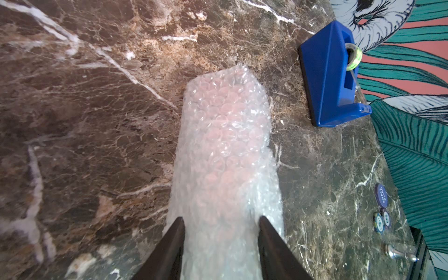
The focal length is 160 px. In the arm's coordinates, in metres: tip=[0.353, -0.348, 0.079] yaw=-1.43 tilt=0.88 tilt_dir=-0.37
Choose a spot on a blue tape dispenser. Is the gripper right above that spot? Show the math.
Blue tape dispenser: at (332, 73)
Going straight down, the gripper lands at: (220, 224)
Error right in the picture ≈ 0.212 m
Error up in the picture ≈ 0.178 m
Picture right, in the arm's axes = (cos(yaw), sin(yaw)) = (cos(-1.43), sin(-1.43)) = (0.140, -0.990)
Picture up, in the arm's axes = (-sin(yaw), cos(yaw)) = (0.990, 0.140)
Move = error right × picture right + error up × picture up = 0.212 × (0.140, -0.990) + 0.178 × (0.990, 0.140) = (0.206, -0.185) m
New position = tip + move = (0.353, -0.348) + (0.206, -0.185) = (0.559, -0.533) m
Distance to move = √(0.206² + (-0.185)²) = 0.277 m
Lined up (within 0.02 m)? 0.277 ≥ 0.02, so no
